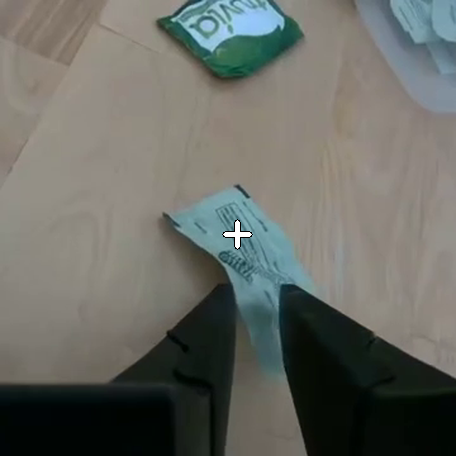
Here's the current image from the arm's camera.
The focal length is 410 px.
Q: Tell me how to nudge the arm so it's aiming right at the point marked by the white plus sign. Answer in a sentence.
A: The in-plane displacement between the gripper axis and the point marked by the white plus sign amounts to 0.4 cm left and 1.2 cm up.
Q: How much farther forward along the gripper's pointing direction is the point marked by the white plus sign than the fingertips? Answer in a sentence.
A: Looking down the gripper's axis, the fingertips are behind the point marked by the white plus sign by 1.7 cm.
